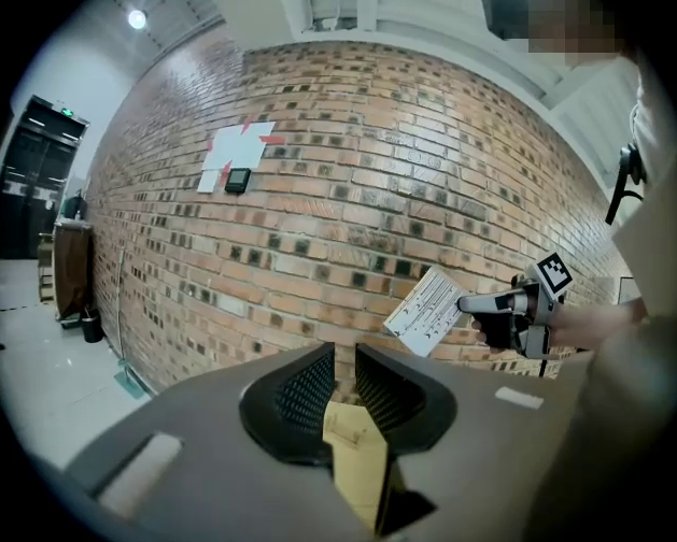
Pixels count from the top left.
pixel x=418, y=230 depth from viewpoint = 44.7 cm
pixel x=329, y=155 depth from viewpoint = 45.4 cm
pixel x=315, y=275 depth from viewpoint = 47.3 cm
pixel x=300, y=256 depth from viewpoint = 47.5 cm
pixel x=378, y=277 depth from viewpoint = 46.1 cm
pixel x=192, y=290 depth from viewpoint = 51.1 cm
